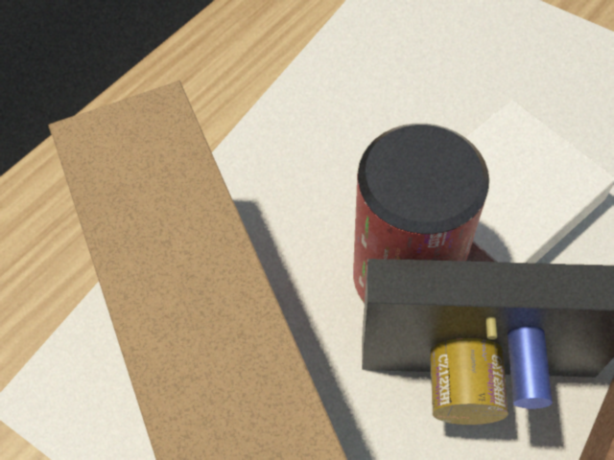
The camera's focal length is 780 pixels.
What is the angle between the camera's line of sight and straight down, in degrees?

about 29 deg

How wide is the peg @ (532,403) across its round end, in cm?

about 1.8 cm

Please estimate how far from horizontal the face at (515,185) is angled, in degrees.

about 0 deg

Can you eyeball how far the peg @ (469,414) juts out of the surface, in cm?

about 3.5 cm

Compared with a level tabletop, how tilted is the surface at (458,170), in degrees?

about 0 deg

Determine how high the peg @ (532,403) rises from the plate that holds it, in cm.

about 3.7 cm

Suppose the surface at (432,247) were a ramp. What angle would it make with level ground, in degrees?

about 90 deg

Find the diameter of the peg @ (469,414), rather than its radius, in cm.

about 3.9 cm

